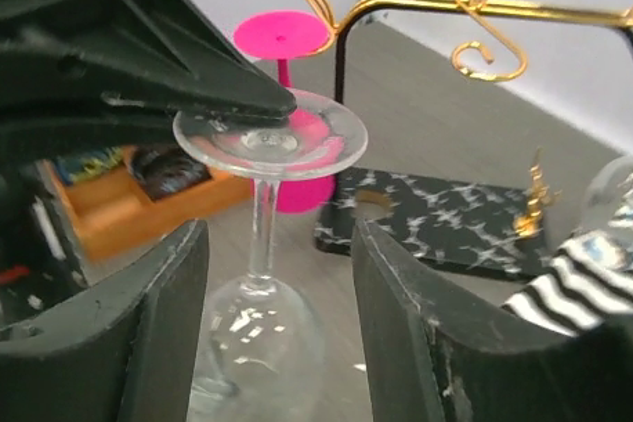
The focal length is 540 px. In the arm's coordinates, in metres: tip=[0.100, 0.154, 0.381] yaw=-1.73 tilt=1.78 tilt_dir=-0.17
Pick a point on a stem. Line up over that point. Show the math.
Stem: at (259, 280)
Going straight down, the gripper lands: below the picture
Error right in the picture ≈ -0.010 m
Error up in the picture ≈ 0.046 m
Picture right, in the arm's axes = (cos(yaw), sin(yaw)) = (cos(-1.73), sin(-1.73)) = (-0.159, -0.987)
Picture up, in the arm's axes = (-sin(yaw), cos(yaw)) = (0.987, -0.159)
Move = error right × picture right + error up × picture up = -0.010 × (-0.159, -0.987) + 0.046 × (0.987, -0.159) = (0.047, 0.003) m
Target = tip + move = (0.100, 0.154) + (0.047, 0.003) = (0.147, 0.157) m
Distance to move = √(0.047² + 0.003²) = 0.047 m
Already lined up (within 0.02 m)? 0.047 ≥ 0.02, so no
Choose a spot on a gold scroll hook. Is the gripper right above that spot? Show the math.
Gold scroll hook: at (470, 3)
Going straight down, the gripper lands: below the picture
Error right in the picture ≈ 0.165 m
Error up in the picture ≈ 0.359 m
Picture right, in the arm's axes = (cos(yaw), sin(yaw)) = (cos(-1.73), sin(-1.73)) = (-0.159, -0.987)
Picture up, in the arm's axes = (-sin(yaw), cos(yaw)) = (0.987, -0.159)
Move = error right × picture right + error up × picture up = 0.165 × (-0.159, -0.987) + 0.359 × (0.987, -0.159) = (0.328, -0.220) m
Target = tip + move = (0.100, 0.154) + (0.328, -0.220) = (0.428, -0.066) m
Distance to move = √(0.328² + (-0.220)²) = 0.395 m
Lined up (within 0.02 m)? 0.395 ≥ 0.02, so no
